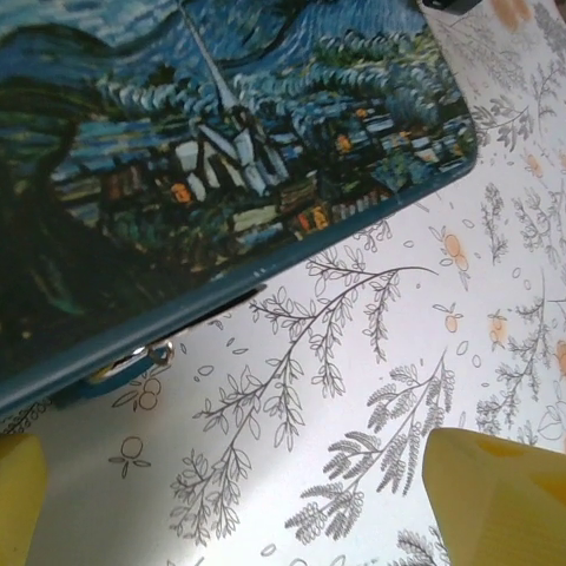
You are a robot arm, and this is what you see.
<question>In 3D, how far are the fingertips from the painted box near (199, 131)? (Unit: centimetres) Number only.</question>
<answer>6.4</answer>
